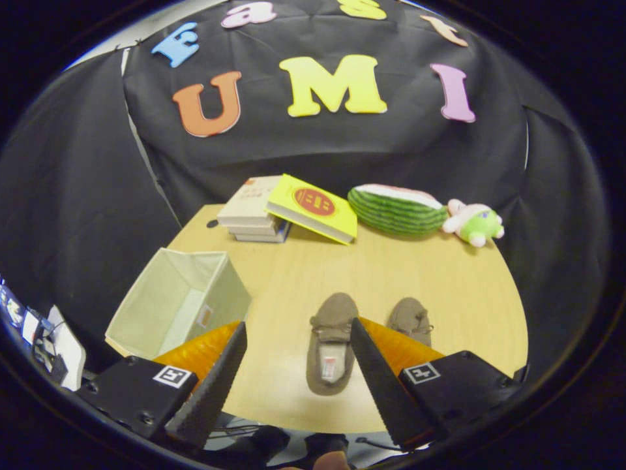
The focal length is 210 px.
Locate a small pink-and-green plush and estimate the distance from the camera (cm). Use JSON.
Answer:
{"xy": [475, 225], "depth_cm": 49.5}

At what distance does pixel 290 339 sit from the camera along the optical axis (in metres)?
0.385

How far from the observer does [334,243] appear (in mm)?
630

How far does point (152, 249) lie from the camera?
92.6 cm

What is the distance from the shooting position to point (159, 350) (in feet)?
1.132

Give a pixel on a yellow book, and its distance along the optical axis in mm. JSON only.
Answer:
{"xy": [315, 207], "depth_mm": 610}

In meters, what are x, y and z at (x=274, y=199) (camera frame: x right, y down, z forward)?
(-0.103, -0.111, 0.564)

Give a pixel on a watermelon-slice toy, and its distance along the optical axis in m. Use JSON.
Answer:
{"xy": [397, 210], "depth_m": 0.539}

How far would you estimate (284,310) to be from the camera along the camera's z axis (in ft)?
1.469

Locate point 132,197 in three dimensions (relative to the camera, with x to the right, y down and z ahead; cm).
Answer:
(-89.7, -23.3, 77.6)

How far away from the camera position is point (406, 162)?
0.734 metres

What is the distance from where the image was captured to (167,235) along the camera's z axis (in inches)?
40.22

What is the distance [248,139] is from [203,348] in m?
0.856

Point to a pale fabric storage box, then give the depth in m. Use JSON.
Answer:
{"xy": [178, 303], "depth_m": 0.455}

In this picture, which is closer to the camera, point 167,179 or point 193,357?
point 193,357

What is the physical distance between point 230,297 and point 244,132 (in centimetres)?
71.5

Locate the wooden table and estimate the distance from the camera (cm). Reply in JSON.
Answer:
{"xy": [459, 294], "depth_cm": 41.7}

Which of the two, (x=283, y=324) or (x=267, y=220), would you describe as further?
(x=267, y=220)

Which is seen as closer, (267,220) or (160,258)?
(160,258)

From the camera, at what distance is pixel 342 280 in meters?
0.509

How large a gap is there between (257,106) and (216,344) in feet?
2.813

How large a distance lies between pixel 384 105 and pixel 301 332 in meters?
0.837
